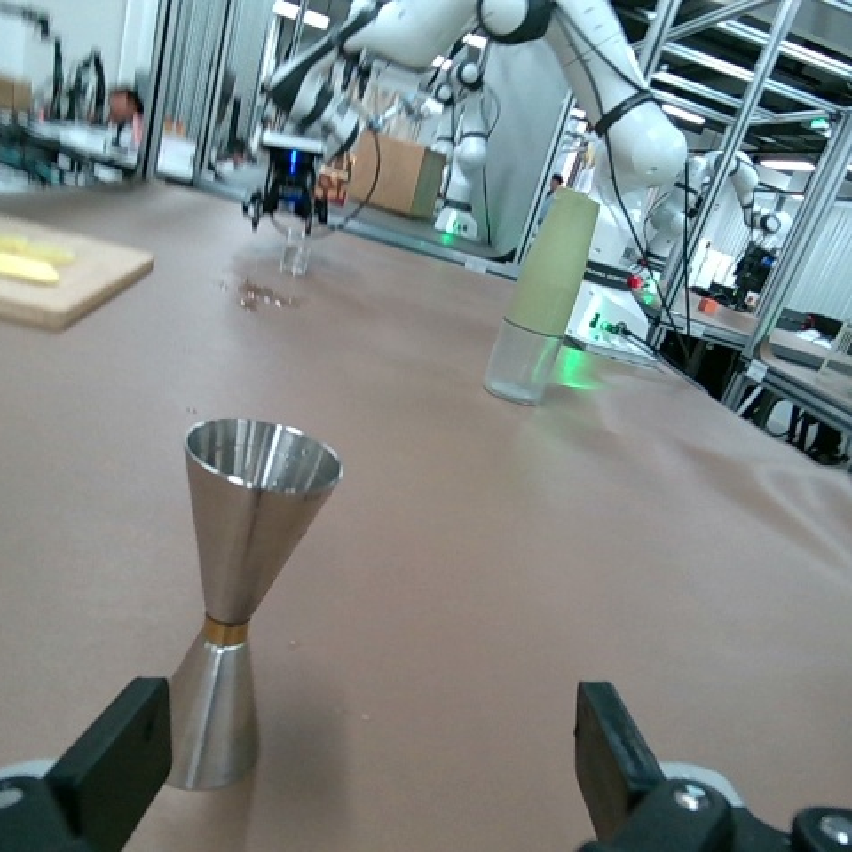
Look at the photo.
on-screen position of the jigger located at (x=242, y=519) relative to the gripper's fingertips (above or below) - Above.
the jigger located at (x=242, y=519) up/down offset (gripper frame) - Up 0.035 meters.
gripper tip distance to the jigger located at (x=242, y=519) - 0.063 meters.
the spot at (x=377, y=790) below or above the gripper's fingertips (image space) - Below.
